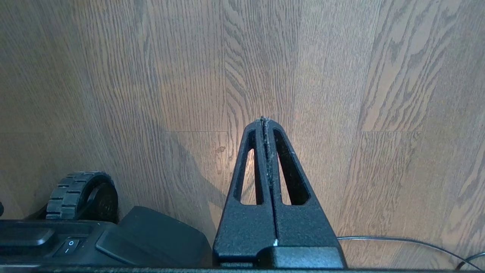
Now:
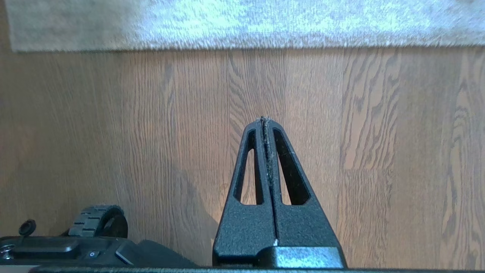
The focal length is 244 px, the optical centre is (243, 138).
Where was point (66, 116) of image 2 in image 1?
[15, 67]
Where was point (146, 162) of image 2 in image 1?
[128, 123]
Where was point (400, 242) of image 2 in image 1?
[411, 205]
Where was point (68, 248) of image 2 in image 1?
[41, 241]
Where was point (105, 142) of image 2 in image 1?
[73, 100]
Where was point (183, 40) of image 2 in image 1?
out of view
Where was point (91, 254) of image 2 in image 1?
[70, 243]
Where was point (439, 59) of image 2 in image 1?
out of view
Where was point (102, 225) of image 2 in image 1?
[84, 198]
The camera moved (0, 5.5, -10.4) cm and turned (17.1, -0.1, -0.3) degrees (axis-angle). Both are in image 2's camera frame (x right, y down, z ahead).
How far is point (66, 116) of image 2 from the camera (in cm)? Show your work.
Match in image 1: (15, 67)
Lens distortion: small
Corrected for the turn = (15, 67) rotated by (-17.1, 0.1, 0.3) degrees = (25, 141)
Disparity in x = 25 - 66 = -41 px
Pixels from centre = 25 - 243 = -218 px
Depth = (focal length * move right - pixels from centre * move ahead) / disparity = (244 * 0 - (-218) * (-10.4)) / (-41) = (0 - 2267.2) / (-41) = -2267.2 / (-41) = 55.3 cm
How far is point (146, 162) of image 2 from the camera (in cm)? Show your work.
Match in image 1: (128, 123)
Lens distortion: small
Corrected for the turn = (128, 123) rotated by (-17.1, 0.1, 0.3) degrees = (125, 196)
Disparity in y = 196 - 162 = 34 px
Pixels from centre = 196 - 138 = 58 px
Depth = (focal length * move down - pixels from centre * move ahead) / disparity = (244 * 5.5 - 58 * (-10.4)) / 34 = (1342 - (-603.2)) / 34 = 1945.2 / 34 = 57.2 cm
